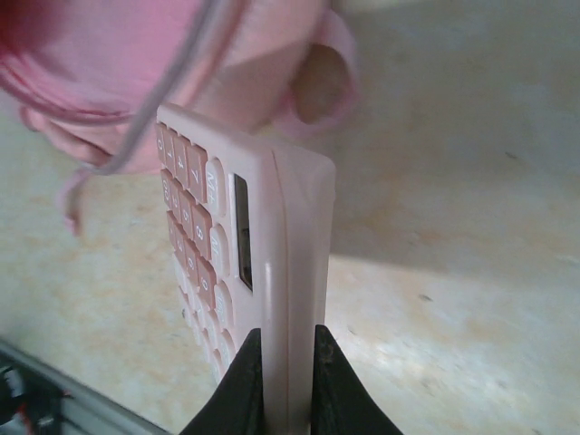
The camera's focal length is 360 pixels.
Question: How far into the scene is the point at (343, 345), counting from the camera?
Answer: Roughly 23.1 centimeters

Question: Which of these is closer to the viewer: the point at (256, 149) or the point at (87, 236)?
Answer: The point at (256, 149)

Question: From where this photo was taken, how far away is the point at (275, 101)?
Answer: Roughly 23.5 centimeters

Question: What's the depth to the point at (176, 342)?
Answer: Roughly 30.9 centimeters

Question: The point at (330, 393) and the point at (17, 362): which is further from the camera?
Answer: The point at (17, 362)

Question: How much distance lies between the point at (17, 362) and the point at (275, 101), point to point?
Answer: Roughly 48.8 centimeters

